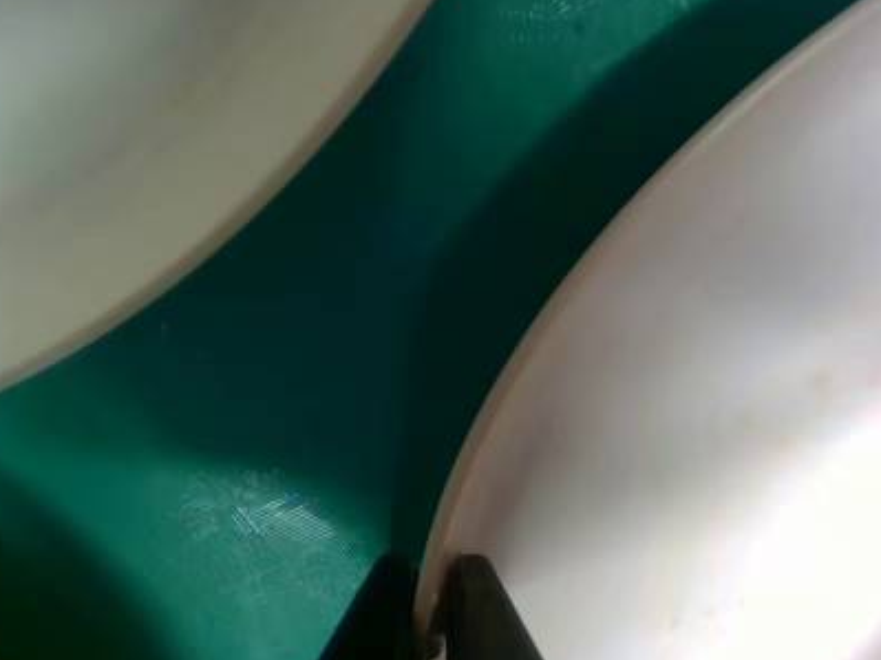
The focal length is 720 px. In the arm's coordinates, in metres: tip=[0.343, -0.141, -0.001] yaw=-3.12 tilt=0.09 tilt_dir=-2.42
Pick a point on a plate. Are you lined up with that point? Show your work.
Plate: at (780, 382)
Spot straight below the gripper: (421, 568)
Gap right in the image: about 0.046 m
Gap up in the image: about 0.029 m
Image right, in the arm's axes = (cos(yaw), sin(yaw)) = (cos(-3.12), sin(-3.12)) = (-1.000, -0.022)
Image up, in the arm's axes = (-sin(yaw), cos(yaw)) = (0.022, -1.000)
Move = gap right * image right + gap up * image up = 0.046 * (-1.000, -0.022) + 0.029 * (0.022, -1.000) = (-0.045, -0.030) m
New position = tip + move = (0.343, -0.141) + (-0.045, -0.030) = (0.298, -0.171) m
Length of the move = sqrt((-0.045)^2 + (-0.030)^2) = 0.054 m
Lined up (within 0.02 m)? 0.054 >= 0.02, so no
